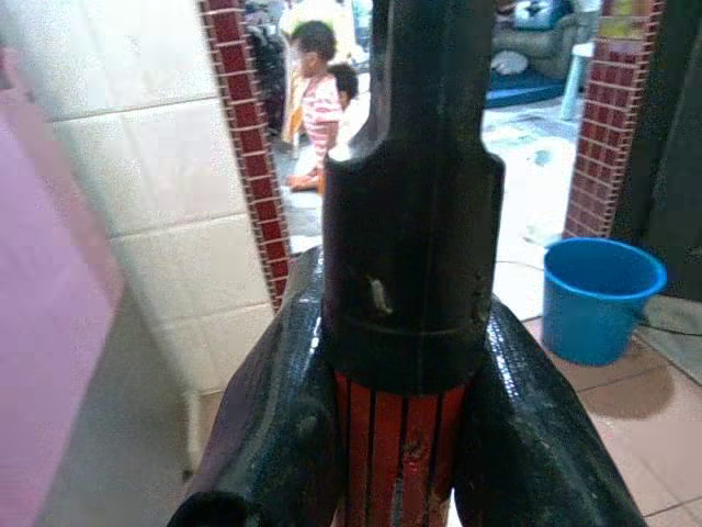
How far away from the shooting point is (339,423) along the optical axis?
0.06m

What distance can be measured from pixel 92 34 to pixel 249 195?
0.39 metres

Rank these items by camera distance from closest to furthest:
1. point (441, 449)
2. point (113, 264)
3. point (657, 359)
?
1. point (441, 449)
2. point (113, 264)
3. point (657, 359)

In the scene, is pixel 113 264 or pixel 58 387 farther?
pixel 113 264

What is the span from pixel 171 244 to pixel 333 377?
1005 millimetres

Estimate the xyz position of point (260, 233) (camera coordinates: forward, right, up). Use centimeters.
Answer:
(100.4, -21.1, 6.0)

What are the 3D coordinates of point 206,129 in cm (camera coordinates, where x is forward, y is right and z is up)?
(88.2, -29.1, 25.7)

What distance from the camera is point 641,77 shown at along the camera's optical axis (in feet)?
3.51

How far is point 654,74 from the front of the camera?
1068 mm

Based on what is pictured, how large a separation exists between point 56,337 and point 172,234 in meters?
0.43

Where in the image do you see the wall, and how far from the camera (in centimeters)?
(166, 186), 92.1 centimeters

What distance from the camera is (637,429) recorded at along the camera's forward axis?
98.8 cm

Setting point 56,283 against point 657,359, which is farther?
point 657,359

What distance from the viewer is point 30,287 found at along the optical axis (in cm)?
54.8

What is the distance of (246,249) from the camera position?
1027 mm

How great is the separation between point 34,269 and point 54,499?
273 millimetres

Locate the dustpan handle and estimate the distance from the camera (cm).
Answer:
(408, 329), 5.6 cm

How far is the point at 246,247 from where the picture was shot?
1023 millimetres

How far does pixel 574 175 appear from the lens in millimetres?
1353
